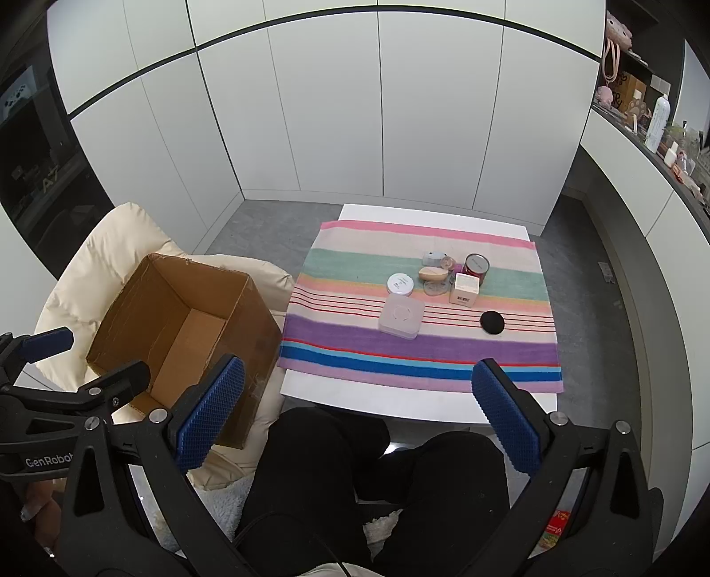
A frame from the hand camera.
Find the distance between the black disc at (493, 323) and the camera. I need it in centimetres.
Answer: 51.2 cm from the camera.
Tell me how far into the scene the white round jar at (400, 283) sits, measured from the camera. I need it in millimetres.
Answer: Its depth is about 575 mm.
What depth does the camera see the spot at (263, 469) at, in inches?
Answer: The depth is 11.8 in.
